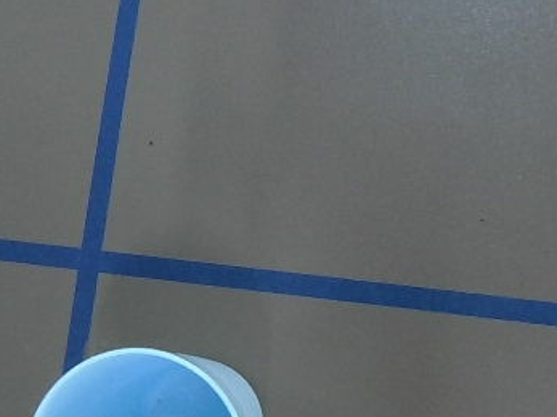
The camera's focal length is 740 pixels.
Input: Compute the depth of point (29, 259) in camera coordinates.
Output: The distance between the lens and point (29, 259) is 35 cm.
Input: In this photo, does point (114, 308) lie less than 10 cm from the point the shot was taken from? Answer yes or no.
Output: No.
Input: What's the camera's distance to point (403, 177)?
Output: Point (403, 177) has a depth from the camera of 33 cm.
Input: How far would I have to move to get from point (403, 177) to point (437, 355) in a straight line?
Output: A string stretched from point (403, 177) to point (437, 355) would measure 8 cm.
Input: Determine whether point (461, 408) is located at a distance greater than 20 cm from the camera. Answer yes or no.
Output: Yes.
